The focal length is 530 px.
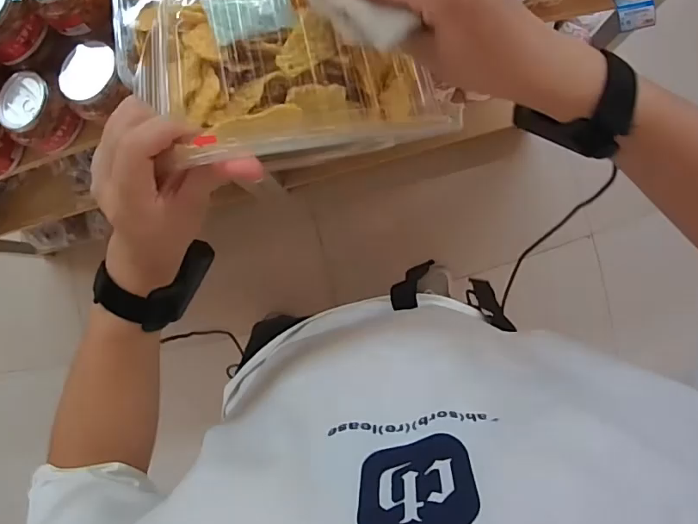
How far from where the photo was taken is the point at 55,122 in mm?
600

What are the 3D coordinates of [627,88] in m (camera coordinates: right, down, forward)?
(0.173, -0.098, 0.278)

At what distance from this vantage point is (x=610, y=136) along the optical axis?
291 mm

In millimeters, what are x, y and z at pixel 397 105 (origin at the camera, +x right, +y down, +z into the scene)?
(38, -116, 382)

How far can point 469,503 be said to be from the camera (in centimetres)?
22.2

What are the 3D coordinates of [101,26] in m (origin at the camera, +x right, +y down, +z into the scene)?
(-0.327, -0.309, 0.596)

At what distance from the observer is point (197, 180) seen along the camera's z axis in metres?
0.316

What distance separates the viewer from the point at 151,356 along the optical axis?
0.376 m

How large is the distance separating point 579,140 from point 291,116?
0.188 m

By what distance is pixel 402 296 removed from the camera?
523mm

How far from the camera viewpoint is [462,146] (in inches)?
53.59

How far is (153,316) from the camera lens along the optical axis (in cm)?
35.9

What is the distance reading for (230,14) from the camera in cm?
29.9

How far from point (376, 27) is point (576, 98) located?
12.7 cm
